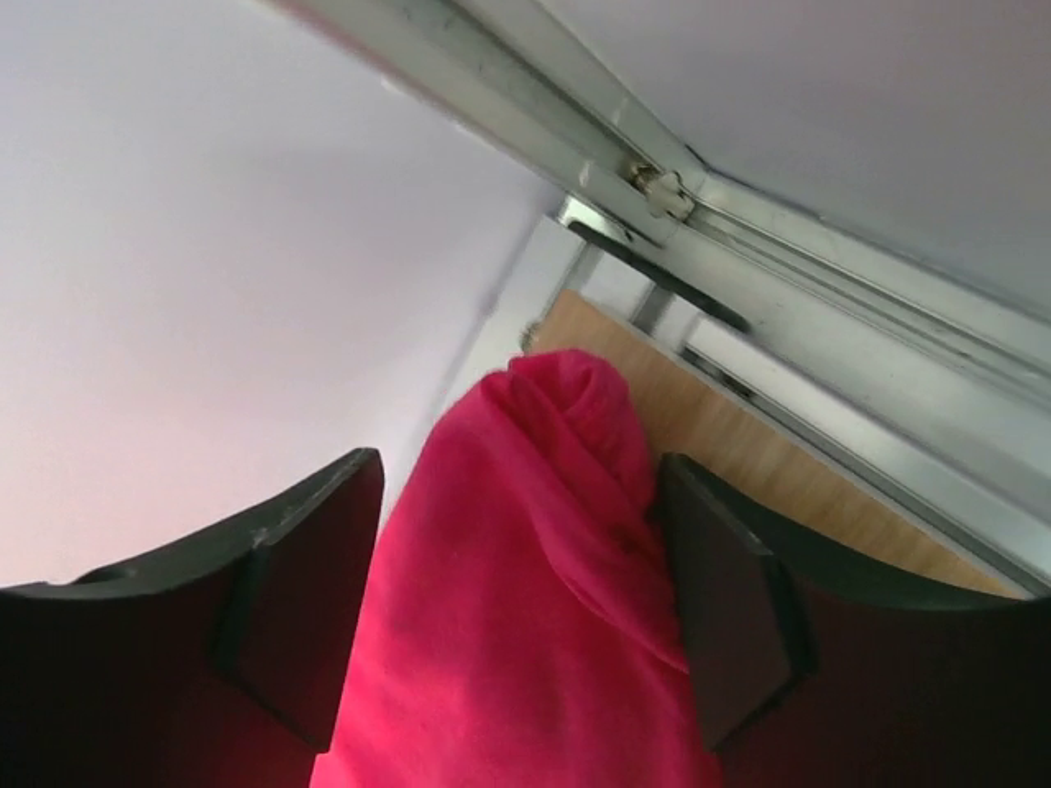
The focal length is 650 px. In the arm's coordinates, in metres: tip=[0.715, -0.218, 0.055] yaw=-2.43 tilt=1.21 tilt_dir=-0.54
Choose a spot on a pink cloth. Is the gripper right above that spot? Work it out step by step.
Pink cloth: at (546, 444)
Where the gripper would land: (515, 470)
Error right in the image ≈ 0.018 m
Error up in the image ≈ 0.003 m
Image right, in the arm's axes = (cos(yaw), sin(yaw)) = (cos(-2.43), sin(-2.43)) = (-0.757, -0.653)
Image up, in the arm's axes = (-sin(yaw), cos(yaw)) = (0.653, -0.757)
Move = error right × image right + error up × image up = 0.018 × (-0.757, -0.653) + 0.003 × (0.653, -0.757) = (-0.012, -0.014) m
New position = tip + move = (0.715, -0.218) + (-0.012, -0.014) = (0.703, -0.232) m
Length of the move = √((-0.012)² + (-0.014)²) = 0.018 m
Lined up (within 0.02 m)? 0.018 < 0.02, so yes
